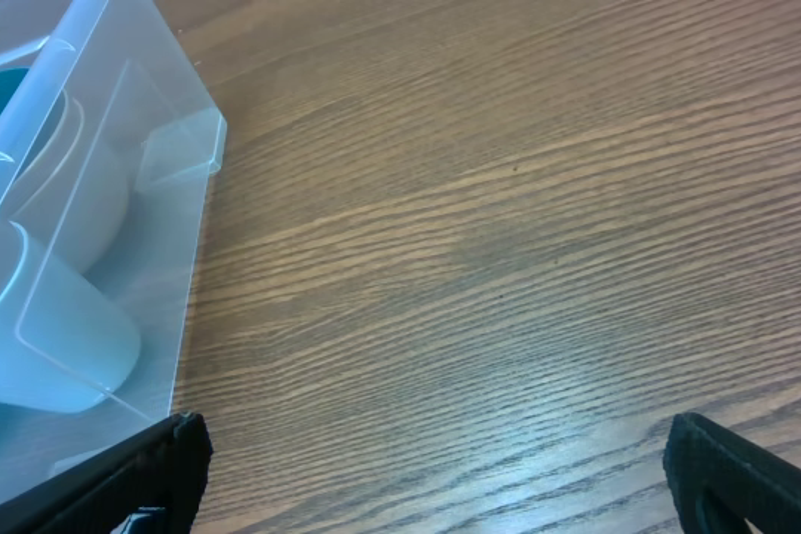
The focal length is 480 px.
how far ahead along the gripper direction is the container near (97, 155)
In cm, please. 16.6
What left-right shift would put the TCP in line with the container near (97, 155) in cm? Positive means right. -16.7
What's the tool-frame vertical offset between the gripper's line and the container near (97, 155) in cm? Count down as positive. -2.2
